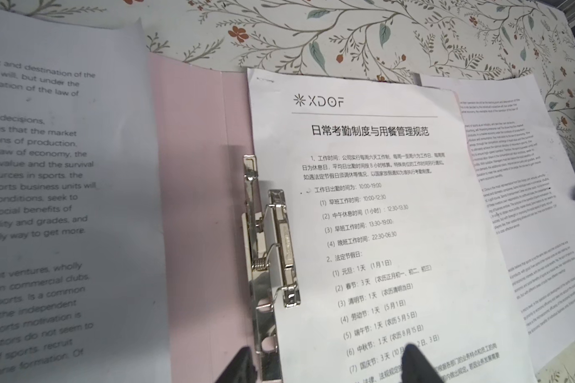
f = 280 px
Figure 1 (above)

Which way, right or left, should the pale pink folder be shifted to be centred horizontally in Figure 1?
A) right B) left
A) right
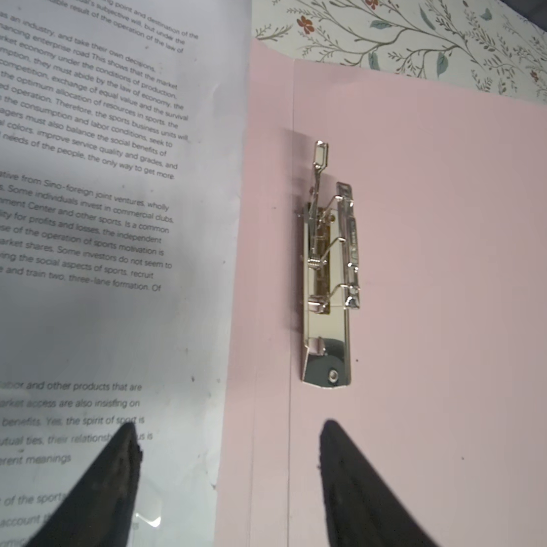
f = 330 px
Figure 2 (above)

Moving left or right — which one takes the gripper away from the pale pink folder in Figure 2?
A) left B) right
A) left
